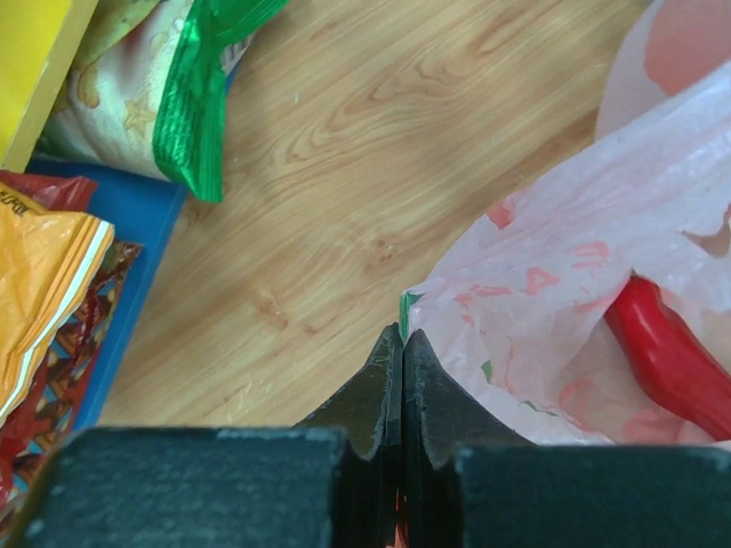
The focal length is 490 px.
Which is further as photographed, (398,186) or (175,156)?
(398,186)

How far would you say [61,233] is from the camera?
0.632ft

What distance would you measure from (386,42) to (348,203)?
0.414 feet

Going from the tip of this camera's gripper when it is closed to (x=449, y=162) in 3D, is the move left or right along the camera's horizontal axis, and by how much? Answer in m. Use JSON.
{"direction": "right", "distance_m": 0.048}

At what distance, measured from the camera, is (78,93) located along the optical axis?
10.92 inches

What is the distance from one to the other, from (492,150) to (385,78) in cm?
9.7

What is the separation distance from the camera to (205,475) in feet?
0.108

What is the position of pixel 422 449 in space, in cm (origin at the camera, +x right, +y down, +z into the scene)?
(0.8, 2.4, 6.6)

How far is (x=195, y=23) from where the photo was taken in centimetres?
28.6

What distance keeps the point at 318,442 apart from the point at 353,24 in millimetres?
396

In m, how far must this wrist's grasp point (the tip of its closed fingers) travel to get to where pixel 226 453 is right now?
0.117

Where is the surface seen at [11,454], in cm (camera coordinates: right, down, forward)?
(-20.2, 10.4, 29.9)

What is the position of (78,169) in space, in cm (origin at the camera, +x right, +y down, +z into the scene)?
(-20.3, -7.4, 36.9)

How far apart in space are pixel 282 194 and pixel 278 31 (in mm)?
130

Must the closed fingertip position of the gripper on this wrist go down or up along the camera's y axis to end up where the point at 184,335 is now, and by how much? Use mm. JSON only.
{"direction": "down", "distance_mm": 25}

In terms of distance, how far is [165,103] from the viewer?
27.5cm

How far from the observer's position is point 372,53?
1.214 feet

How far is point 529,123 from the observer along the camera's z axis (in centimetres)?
34.3

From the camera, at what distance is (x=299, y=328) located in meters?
0.351

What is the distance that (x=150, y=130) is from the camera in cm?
27.5

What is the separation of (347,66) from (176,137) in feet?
0.502

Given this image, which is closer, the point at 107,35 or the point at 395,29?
the point at 107,35

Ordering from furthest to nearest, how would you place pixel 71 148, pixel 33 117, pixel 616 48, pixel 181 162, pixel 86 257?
pixel 616 48, pixel 71 148, pixel 181 162, pixel 33 117, pixel 86 257

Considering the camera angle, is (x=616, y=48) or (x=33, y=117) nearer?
(x=33, y=117)

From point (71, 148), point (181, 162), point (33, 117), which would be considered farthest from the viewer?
point (71, 148)

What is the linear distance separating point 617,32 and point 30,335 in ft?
1.287

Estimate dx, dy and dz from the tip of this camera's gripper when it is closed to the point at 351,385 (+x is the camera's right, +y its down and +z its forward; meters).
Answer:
(-0.015, 0.003, -0.050)
